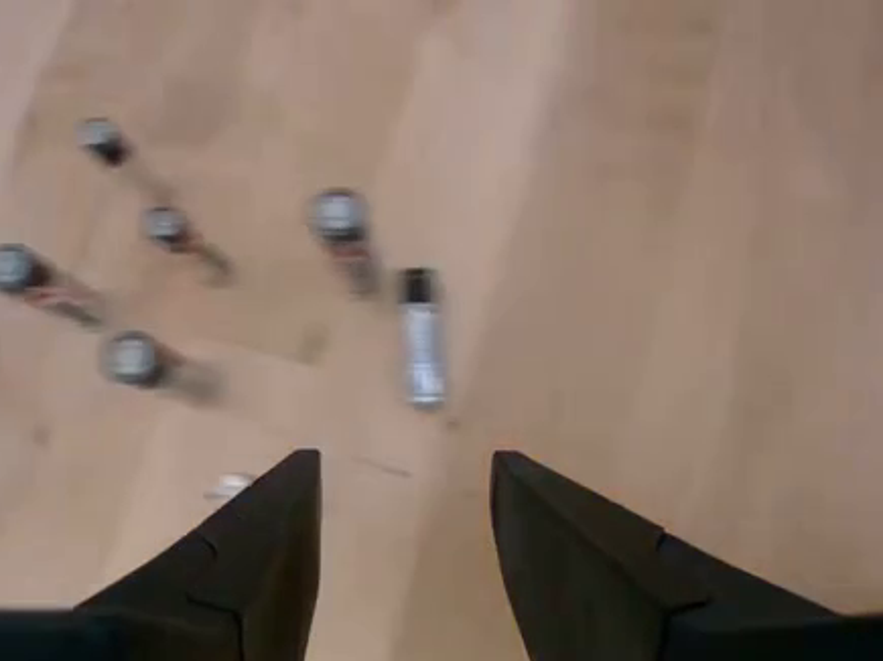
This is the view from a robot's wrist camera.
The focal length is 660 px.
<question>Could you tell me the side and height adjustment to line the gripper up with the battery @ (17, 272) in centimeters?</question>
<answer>10.3 cm to the left / 2.0 cm up</answer>
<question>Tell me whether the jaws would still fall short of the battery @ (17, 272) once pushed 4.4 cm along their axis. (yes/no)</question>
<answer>yes</answer>
